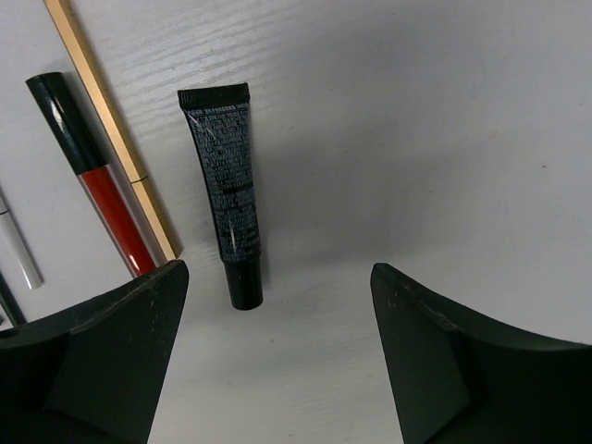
Prompt: At what distance from the camera does the red lip gloss at 102,190 appear? Reply in plain English.
Response: Roughly 15 centimetres.

Prompt: Estimate, in the real 3D scene, the distance from point 25,218 to the red lip gloss at 102,190. Reply in plain English.
Response: 5 centimetres or so.

Prompt: Estimate the distance between the camera and the black tube at 227,199. Reply in plain English.
Response: Roughly 14 centimetres.

Prompt: quick q: the gold pencil at 111,129 under 10 centimetres from the cam?
Response: No.

Prompt: Could you estimate how far point 208,349 is from the camera? Reply in plain English.
Response: It's 19 centimetres away.

Prompt: If I drew a straight line from the gold pencil at 111,129 to point 208,349, how long would it be? Reply in plain English.
Response: Around 12 centimetres, point to point.

